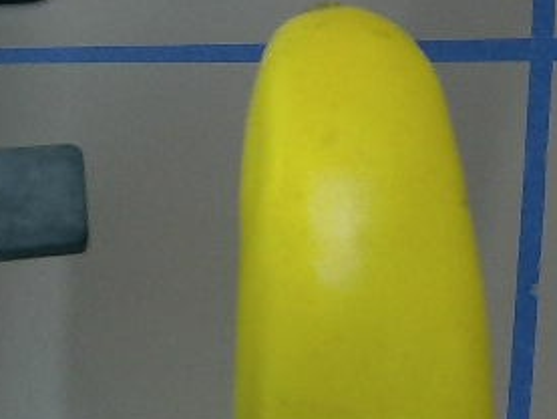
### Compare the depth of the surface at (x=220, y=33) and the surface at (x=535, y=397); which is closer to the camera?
The surface at (x=535, y=397).

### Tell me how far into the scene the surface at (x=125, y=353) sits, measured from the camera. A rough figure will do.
55 cm.

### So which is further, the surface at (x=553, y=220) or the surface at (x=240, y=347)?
The surface at (x=553, y=220).

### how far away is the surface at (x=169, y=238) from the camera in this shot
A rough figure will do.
53 cm.

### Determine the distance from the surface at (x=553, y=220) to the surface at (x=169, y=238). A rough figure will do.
22 cm.

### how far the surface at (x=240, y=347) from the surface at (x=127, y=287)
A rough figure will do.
42 cm.

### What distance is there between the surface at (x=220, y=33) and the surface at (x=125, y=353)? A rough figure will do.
19 cm.

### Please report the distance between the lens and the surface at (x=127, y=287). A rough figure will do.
55 cm.

